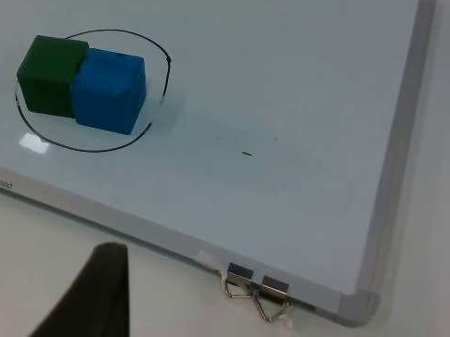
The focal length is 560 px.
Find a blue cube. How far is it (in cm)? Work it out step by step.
Pixel: (109, 92)
Opposite edges: (100, 129), (116, 52)
Apparent size = √((116 - 100)² + (129 - 52)²) = 79 px
Physical size ≈ 6.7 cm
Distance from the camera = focal length × physical size / apparent size = 560 × 6.7 / 79 = 47.5 cm
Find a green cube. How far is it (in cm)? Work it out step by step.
Pixel: (51, 64)
Opposite edges: (41, 112), (57, 39)
Apparent size = √((57 - 41)² + (112 - 39)²) = 75 px
Physical size ≈ 6.6 cm
Distance from the camera = focal length × physical size / apparent size = 560 × 6.6 / 75 = 49.3 cm
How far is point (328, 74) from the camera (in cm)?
53.4
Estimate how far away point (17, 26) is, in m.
0.594
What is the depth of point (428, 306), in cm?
39.1
